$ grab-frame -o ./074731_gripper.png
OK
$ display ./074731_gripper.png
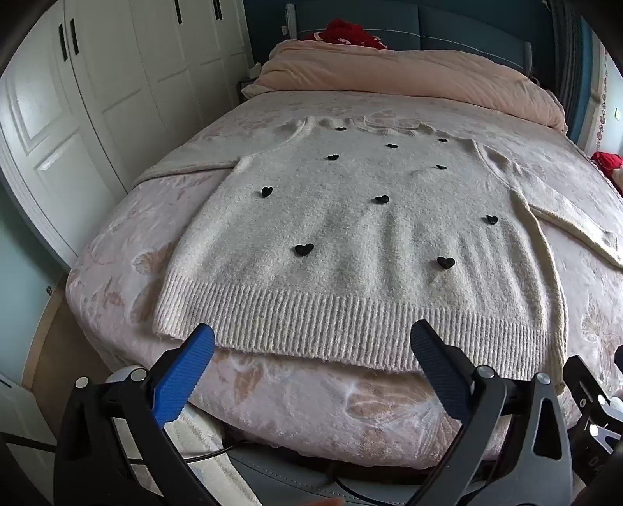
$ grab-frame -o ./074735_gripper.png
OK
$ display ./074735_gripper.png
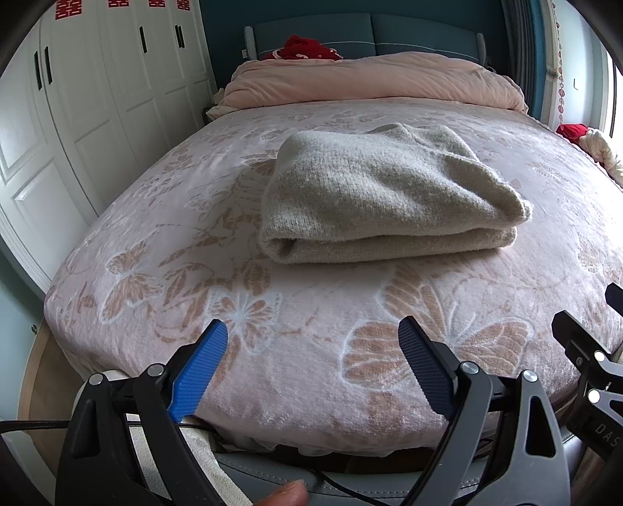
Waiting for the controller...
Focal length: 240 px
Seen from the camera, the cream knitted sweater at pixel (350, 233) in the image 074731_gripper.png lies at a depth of 26.7 cm.
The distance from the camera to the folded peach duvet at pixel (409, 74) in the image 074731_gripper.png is 68.9 cm.
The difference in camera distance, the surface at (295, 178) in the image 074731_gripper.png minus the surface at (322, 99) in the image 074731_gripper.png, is -32.9 cm.
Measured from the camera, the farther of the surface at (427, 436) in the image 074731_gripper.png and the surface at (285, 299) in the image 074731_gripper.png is the surface at (285, 299) in the image 074731_gripper.png.
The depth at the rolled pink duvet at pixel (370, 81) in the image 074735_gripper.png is 78.6 cm.
